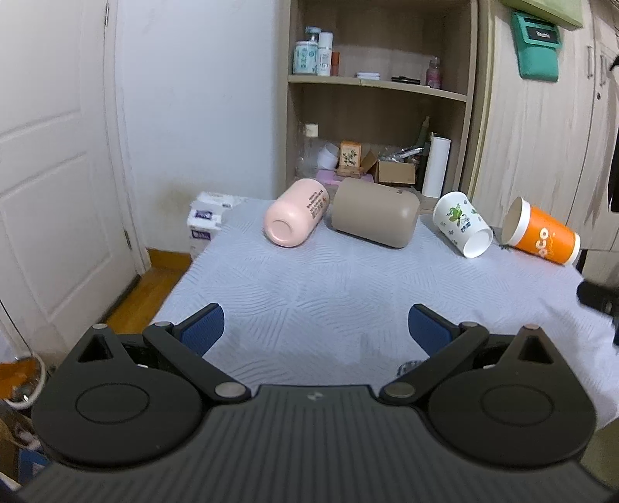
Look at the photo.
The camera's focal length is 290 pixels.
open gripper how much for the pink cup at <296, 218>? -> ~60 mm
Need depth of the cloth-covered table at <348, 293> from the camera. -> ~292 mm
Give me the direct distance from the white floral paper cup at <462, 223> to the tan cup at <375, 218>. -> ~123 mm
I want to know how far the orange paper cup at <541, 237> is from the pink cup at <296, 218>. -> ~369 mm
